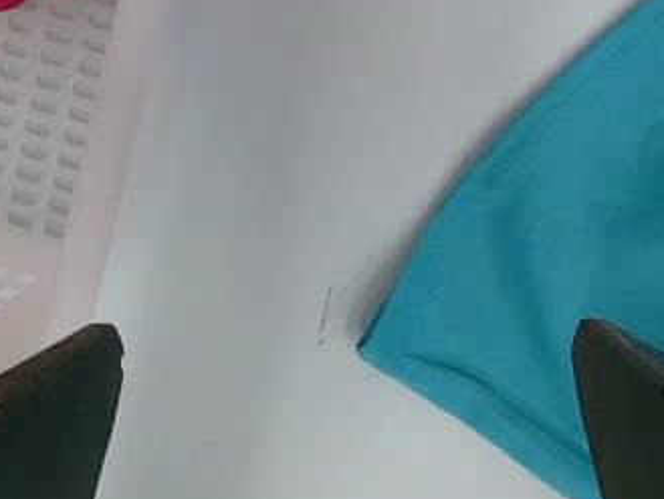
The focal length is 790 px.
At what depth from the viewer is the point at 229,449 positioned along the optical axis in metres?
0.338

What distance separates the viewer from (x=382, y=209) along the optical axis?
32.3 cm

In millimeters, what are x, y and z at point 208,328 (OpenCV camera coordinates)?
(-51, 33, 332)

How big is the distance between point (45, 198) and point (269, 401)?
12.4 centimetres

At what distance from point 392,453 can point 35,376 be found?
0.785ft

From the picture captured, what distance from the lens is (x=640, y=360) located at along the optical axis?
11.9cm

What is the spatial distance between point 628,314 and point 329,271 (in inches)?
4.87

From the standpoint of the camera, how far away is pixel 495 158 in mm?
315

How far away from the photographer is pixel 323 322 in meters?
0.329

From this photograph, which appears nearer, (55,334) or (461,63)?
(55,334)

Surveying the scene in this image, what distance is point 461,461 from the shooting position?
33.3 centimetres

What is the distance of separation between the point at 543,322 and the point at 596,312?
22 millimetres

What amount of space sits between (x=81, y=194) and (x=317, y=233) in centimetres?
12.2

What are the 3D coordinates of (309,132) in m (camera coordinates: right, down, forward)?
(-0.009, -0.048, 0.321)

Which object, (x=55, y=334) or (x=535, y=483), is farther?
(x=535, y=483)

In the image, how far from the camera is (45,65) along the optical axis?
31.7 cm

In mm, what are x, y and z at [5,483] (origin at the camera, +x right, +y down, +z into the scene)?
(-42, 30, 102)

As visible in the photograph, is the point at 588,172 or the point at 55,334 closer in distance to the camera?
the point at 55,334

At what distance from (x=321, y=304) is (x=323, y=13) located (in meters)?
0.118

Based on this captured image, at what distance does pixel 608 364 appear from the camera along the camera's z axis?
13.0 centimetres

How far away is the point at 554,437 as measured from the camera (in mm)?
326
